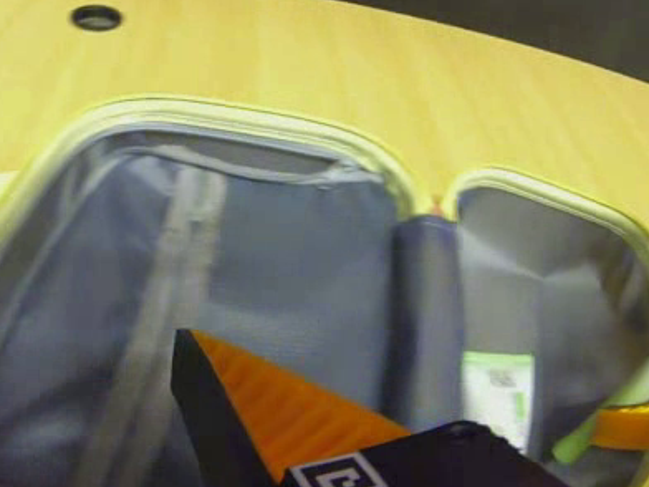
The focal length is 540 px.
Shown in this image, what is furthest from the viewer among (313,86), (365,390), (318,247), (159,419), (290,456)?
(313,86)

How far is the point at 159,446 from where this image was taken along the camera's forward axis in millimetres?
235

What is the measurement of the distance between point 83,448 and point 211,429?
5.67 inches

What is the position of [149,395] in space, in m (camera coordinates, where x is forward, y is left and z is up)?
(0.249, 0.078, -0.088)

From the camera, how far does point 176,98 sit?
32.6 centimetres

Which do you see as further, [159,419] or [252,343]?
[252,343]

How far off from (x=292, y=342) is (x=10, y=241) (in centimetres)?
16.5

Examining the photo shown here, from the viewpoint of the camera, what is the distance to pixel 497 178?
392mm

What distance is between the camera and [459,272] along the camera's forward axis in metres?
0.33

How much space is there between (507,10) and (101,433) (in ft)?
2.38

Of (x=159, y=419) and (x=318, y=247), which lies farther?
(x=318, y=247)

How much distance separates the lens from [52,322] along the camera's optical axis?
0.25 meters

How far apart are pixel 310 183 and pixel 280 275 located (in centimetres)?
8.6

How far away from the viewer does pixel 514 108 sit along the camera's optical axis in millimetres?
625

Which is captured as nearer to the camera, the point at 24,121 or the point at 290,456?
the point at 290,456

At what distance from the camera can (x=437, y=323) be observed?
29.8 centimetres

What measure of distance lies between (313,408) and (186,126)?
0.865 feet

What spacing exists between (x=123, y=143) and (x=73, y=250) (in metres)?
0.09

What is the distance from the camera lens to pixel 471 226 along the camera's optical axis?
0.42m

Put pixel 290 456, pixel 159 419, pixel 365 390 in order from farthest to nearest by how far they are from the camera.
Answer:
1. pixel 365 390
2. pixel 159 419
3. pixel 290 456

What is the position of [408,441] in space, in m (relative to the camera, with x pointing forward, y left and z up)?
(0.101, -0.022, -0.045)

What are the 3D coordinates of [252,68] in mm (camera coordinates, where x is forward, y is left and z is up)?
(498, 66, 194)

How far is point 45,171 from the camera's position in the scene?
10.58 inches
